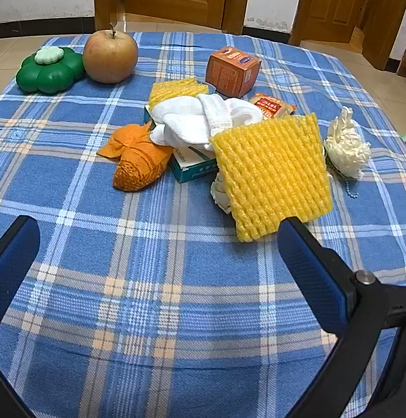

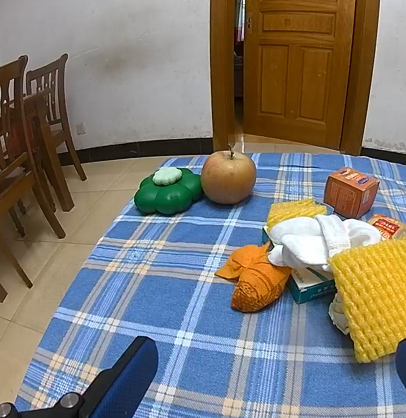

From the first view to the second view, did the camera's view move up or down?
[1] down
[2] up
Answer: [2]
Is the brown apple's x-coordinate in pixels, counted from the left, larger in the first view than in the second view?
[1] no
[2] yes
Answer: [1]
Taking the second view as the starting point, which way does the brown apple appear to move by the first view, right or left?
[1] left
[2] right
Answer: [1]
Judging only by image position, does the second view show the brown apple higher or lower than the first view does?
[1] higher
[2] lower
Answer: [2]
